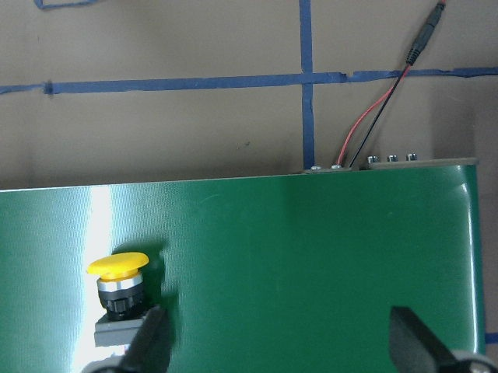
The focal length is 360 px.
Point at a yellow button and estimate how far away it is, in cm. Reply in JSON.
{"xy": [118, 267], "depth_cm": 24.3}
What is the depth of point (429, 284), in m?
0.254
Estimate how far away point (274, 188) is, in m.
0.255
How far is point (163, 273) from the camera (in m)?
0.258
